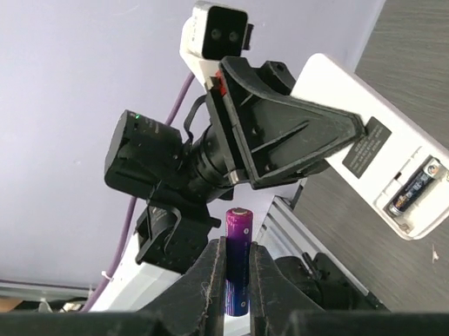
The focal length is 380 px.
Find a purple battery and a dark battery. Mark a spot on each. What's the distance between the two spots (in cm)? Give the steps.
Purple battery: at (239, 217), depth: about 14.0 cm
Dark battery: at (424, 175), depth: about 20.9 cm
Difference across the image: about 10.4 cm
Depth difference = 20.9 - 14.0 = 6.9 cm
Straight-line distance = sqrt(difference across the image^2 + depth difference^2) = sqrt(10.4^2 + 6.9^2) = 12.5 cm
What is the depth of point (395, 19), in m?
0.61
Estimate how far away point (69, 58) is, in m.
0.59
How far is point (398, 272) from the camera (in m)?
0.51
